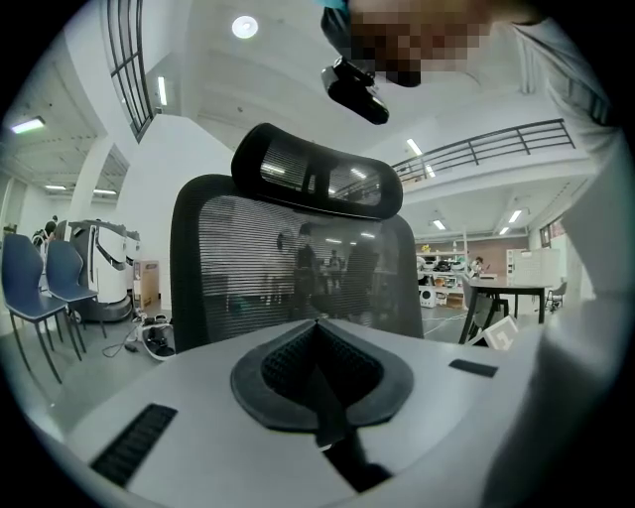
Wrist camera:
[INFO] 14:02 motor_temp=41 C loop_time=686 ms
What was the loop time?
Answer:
It was 686 ms.
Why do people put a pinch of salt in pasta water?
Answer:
It seasons the pasta as it cooks.
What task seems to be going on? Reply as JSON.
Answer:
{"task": "unclear", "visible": "a hand near a black device above a mesh office chair"}
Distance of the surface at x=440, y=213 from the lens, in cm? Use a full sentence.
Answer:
The camera sees the surface at x=440, y=213 at a depth of 360.7 centimeters.
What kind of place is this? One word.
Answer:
Workshop
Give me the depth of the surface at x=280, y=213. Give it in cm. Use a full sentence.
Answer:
From the viewpoint of this photo, the surface at x=280, y=213 is 25.6 centimeters away.
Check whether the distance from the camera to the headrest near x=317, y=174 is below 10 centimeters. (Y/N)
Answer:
N
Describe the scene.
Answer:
A fisheye view shows a black mesh office chair up close in a bright, white-walled indoor space. Blue chairs and a white machine stand on the left, with a dark table and shelves on the right. Someone's hand, blurred out, is at the top near a black device.
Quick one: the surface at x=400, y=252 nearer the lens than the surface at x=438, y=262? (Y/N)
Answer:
Y
